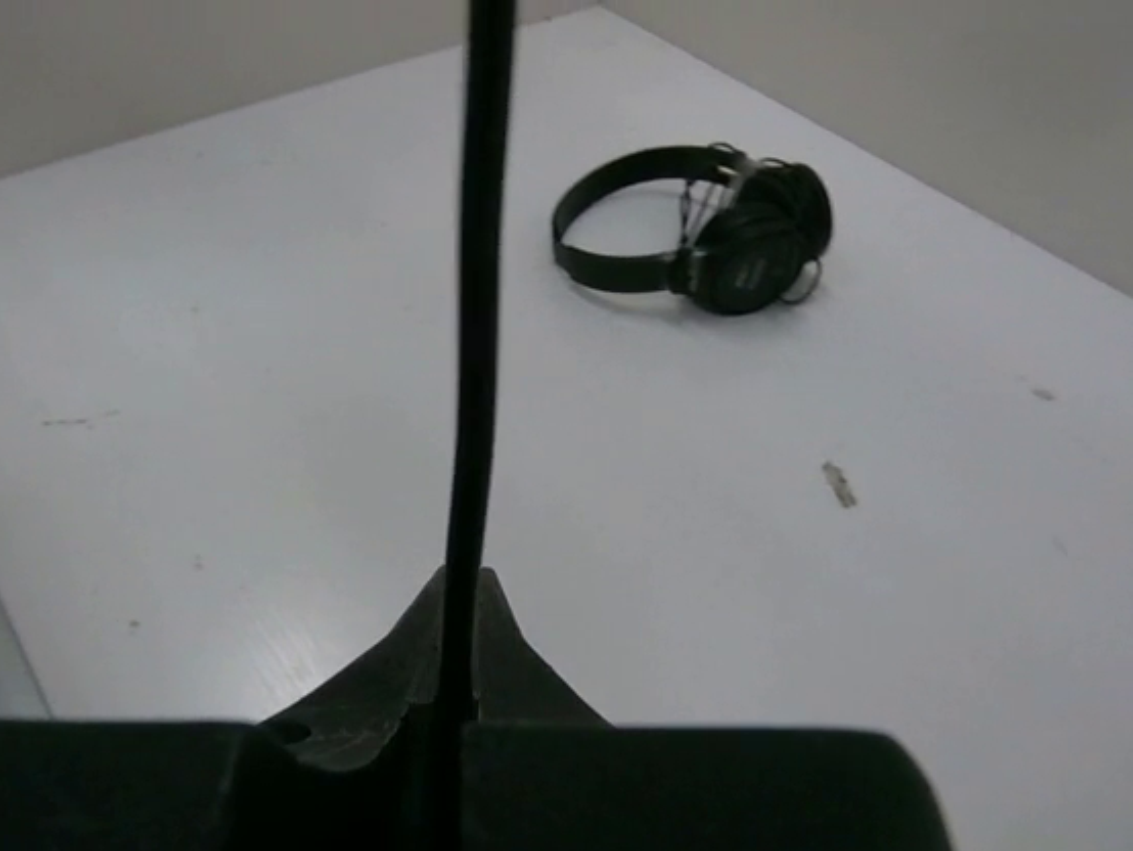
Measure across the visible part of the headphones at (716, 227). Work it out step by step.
Physical size ≈ 17.9 cm
Edge pixels: (562, 197), (825, 249)
Apparent size = √((825 − 562)² + (249 − 197)²) = 268 px
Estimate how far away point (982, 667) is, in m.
0.370
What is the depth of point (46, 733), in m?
0.034
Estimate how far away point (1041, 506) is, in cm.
43.2
